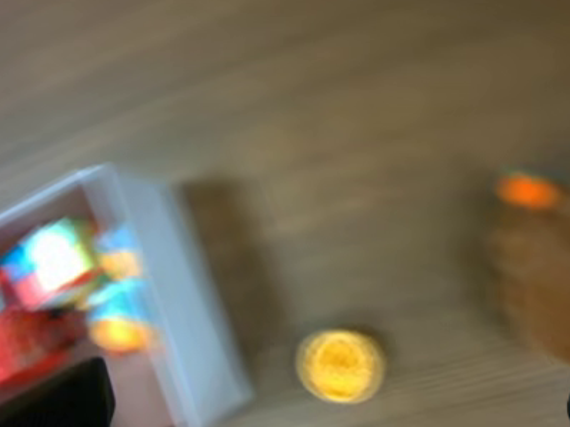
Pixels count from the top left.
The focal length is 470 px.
Depth comparison of the point at x=72, y=347 and the point at x=485, y=323: the farther is the point at x=72, y=347.
Between the point at x=416, y=119 and the point at x=485, y=323, the distance is sixteen centimetres.
The camera sees the point at x=516, y=162 at a depth of thirty-three centimetres.
Measured point to point, the point at x=330, y=160 and the point at x=277, y=106 are seven centimetres apart.
The 3D distance between the point at x=375, y=160 and the point at x=516, y=162 comes to eleven centimetres.
The point at x=375, y=160 is at a depth of thirty-six centimetres.
